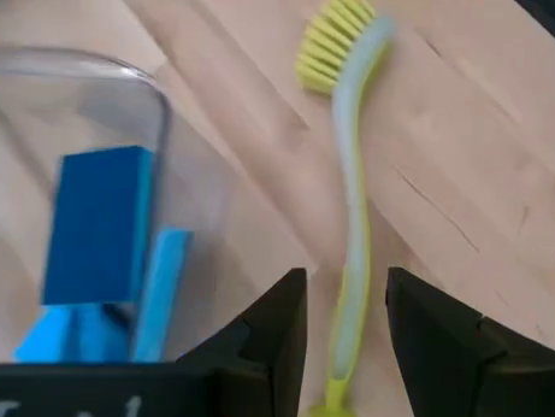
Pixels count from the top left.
From the viewpoint of this photo, the blue sponge at (102, 194) is 26.0cm away.
Physically, the blue sponge at (102, 194) is about 10.2cm in length.
